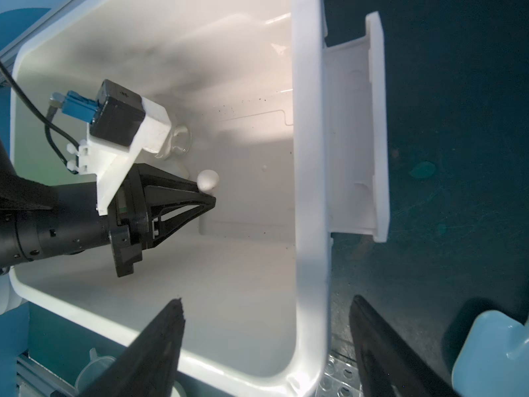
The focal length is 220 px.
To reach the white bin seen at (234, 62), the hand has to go left.
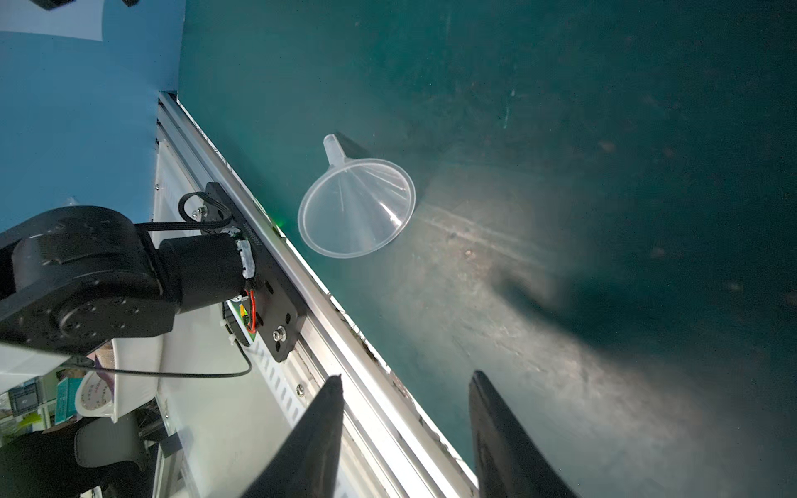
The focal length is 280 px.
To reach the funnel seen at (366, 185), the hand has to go left.
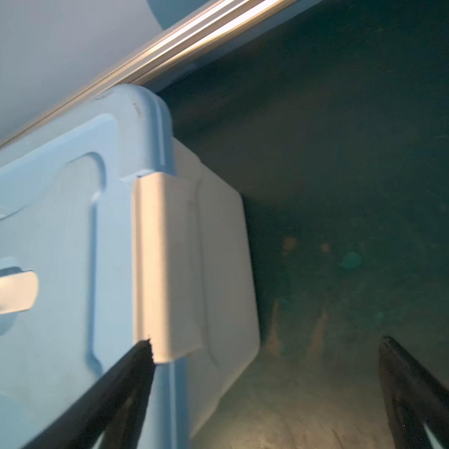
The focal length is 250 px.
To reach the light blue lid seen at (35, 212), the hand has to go left.
